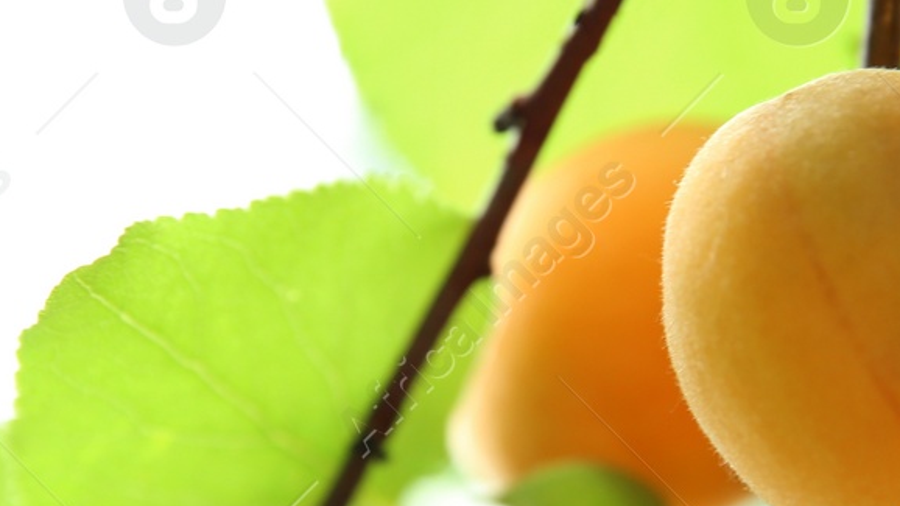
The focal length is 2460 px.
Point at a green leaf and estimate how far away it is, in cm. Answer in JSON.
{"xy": [225, 372], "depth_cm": 23.7}
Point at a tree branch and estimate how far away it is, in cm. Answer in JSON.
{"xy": [525, 125], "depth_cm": 21.7}
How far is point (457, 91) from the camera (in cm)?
28.6
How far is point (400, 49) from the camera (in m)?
0.286
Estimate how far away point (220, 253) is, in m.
0.232
